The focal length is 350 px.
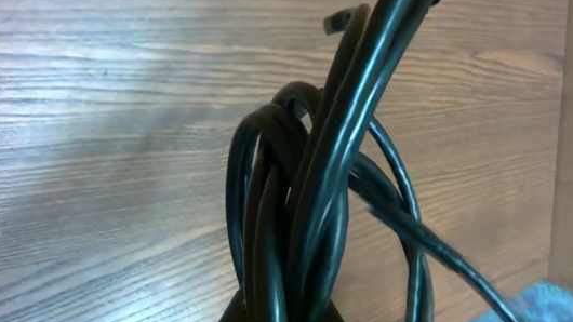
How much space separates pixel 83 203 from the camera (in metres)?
0.279

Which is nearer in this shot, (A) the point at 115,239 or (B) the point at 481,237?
(A) the point at 115,239

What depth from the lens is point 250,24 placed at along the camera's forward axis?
1.090 feet

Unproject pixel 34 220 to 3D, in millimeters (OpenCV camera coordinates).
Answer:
(-191, 45, 264)

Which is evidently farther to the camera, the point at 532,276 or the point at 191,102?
the point at 532,276

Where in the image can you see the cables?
(306,185)

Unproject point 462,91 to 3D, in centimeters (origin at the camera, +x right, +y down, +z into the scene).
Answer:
(24.7, -9.8, 49.3)

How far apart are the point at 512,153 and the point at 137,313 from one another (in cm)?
59.0

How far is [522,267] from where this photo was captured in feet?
2.054

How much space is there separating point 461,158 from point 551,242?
35.0 centimetres

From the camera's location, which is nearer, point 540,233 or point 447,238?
point 447,238

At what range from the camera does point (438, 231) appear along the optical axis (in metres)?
0.497

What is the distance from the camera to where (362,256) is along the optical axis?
43.0 cm

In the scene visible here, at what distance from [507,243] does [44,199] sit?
0.664 meters

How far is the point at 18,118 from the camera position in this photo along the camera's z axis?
254 mm

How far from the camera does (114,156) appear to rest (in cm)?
28.6

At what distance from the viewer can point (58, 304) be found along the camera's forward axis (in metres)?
0.276

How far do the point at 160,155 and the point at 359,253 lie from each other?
262mm
